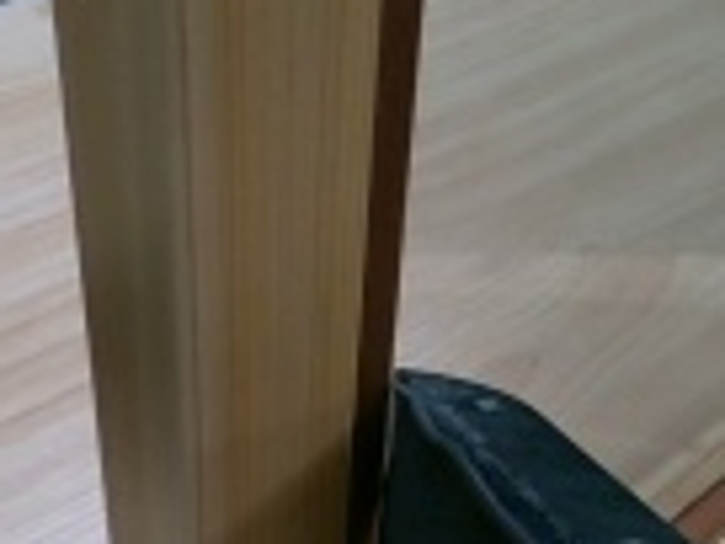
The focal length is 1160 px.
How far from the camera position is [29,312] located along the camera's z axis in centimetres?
29.3

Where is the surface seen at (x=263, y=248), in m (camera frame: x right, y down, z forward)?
(-0.007, -0.002, 0.081)

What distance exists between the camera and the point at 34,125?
13.35 inches

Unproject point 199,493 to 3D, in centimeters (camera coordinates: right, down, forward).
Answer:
(-1.2, 1.6, 8.5)

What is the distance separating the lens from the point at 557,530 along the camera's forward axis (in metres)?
0.08

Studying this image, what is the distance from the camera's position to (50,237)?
0.31 metres

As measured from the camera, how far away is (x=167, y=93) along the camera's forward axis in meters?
0.07

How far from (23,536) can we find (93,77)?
0.20 metres

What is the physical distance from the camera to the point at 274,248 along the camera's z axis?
8.2cm

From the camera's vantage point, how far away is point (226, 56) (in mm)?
73

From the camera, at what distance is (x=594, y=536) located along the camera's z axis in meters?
0.08

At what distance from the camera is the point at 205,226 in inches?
3.02

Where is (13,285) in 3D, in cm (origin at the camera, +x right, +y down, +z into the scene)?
(-9.2, 0.3, 29.7)
